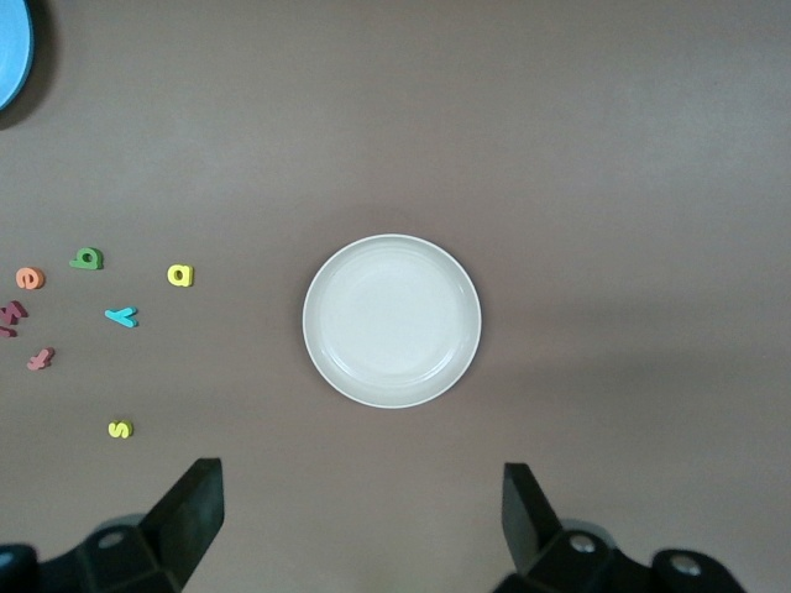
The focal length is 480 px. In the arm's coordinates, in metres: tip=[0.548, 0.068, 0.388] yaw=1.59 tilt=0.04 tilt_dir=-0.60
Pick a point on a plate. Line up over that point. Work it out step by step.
Plate: at (391, 314)
Where the gripper would land: (394, 298)
Gap right in the image ≈ -0.004 m
Gap up in the image ≈ -0.018 m
Image right, in the arm's axes = (cos(yaw), sin(yaw)) = (cos(1.59), sin(1.59)) = (-0.019, 1.000)
Image up, in the arm's axes = (-sin(yaw), cos(yaw)) = (-1.000, -0.019)
Move = gap right * image right + gap up * image up = -0.004 * (-0.019, 1.000) + (-0.018) * (-1.000, -0.019) = (0.018, -0.004) m
New position = tip + move = (0.548, 0.068) + (0.018, -0.004) = (0.566, 0.064) m
Distance to move = sqrt(0.018^2 + (-0.004)^2) = 0.018 m
Lined up before the move (within 0.02 m)? 0.018 < 0.02, so yes
